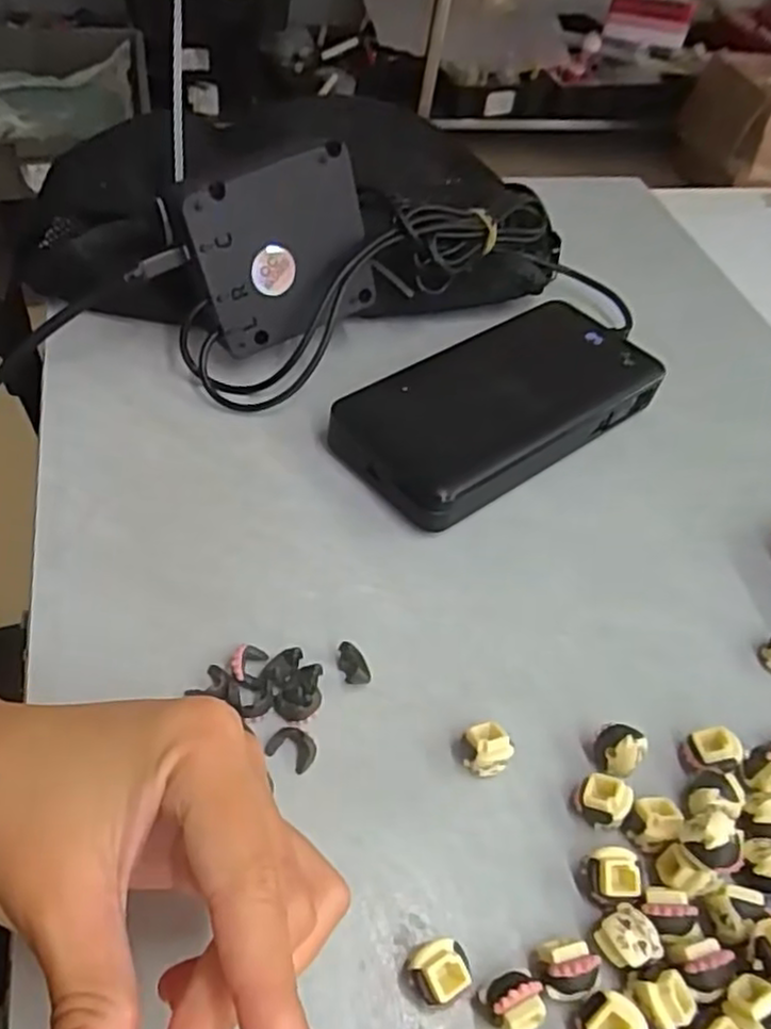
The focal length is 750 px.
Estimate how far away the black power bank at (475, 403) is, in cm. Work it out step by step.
Endpoints: (366, 484), (620, 331)
Physical size: about 13.9 cm
Size in the image = sqrt((620 - 366)^2 + (484 - 331)^2) = 297 px
Depth = focal length * physical size / size in the image = 750 * 13.9 / 297 = 35.1 cm
